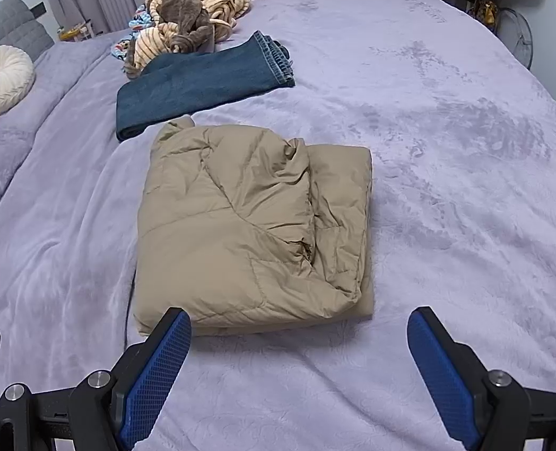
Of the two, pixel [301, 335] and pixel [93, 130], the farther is pixel [93, 130].
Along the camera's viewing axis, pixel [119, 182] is 57 centimeters out.
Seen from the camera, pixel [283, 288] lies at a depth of 31 centimeters.
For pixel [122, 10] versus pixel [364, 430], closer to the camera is pixel [364, 430].
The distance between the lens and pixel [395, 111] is 58 centimeters.
